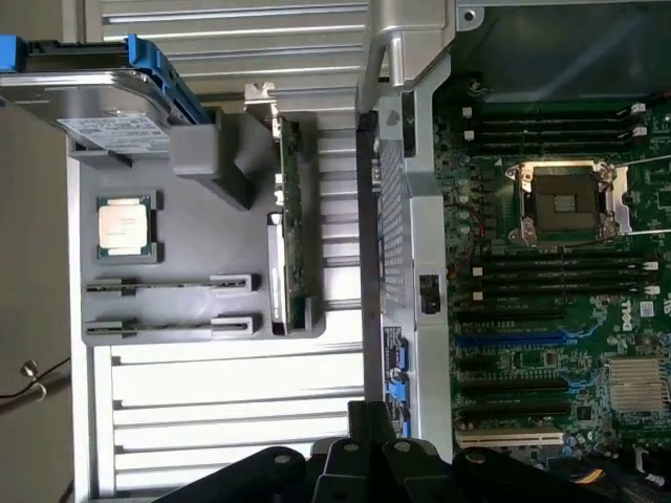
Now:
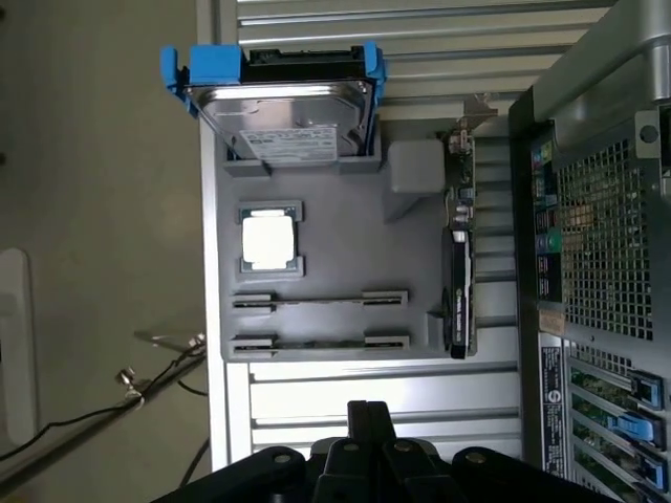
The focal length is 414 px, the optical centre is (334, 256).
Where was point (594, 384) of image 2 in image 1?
hidden
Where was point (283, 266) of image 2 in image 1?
[138, 252]
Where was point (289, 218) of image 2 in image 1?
[144, 206]
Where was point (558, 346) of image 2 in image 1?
[395, 325]
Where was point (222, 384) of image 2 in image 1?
[85, 366]
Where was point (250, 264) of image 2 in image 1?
[106, 250]
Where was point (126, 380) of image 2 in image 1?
[29, 373]
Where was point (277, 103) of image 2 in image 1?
[65, 91]
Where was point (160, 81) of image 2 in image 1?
hidden
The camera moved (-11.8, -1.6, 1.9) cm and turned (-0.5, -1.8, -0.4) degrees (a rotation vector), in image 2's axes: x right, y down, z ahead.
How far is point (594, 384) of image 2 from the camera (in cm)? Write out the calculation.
In image 1: hidden, so can't triangulate
Estimated depth ≈ 29.5 cm
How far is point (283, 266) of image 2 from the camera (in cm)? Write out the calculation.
In image 1: (138, 252)
Lens distortion: small
With the camera's turn undone = (138, 252) rotated by (0.5, 1.8, 0.4) degrees = (154, 247)
Shift in x = 154 - 283 = -129 px
Pixels from centre = 154 - 334 = -180 px
Depth = (focal length * move right - pixels from centre * move ahead) / shift = (414 * (-11.8) - (-180) * 1.9) / (-129) = (-4885.2 - (-342)) / (-129) = -4543.2 / (-129) = 35.2 cm
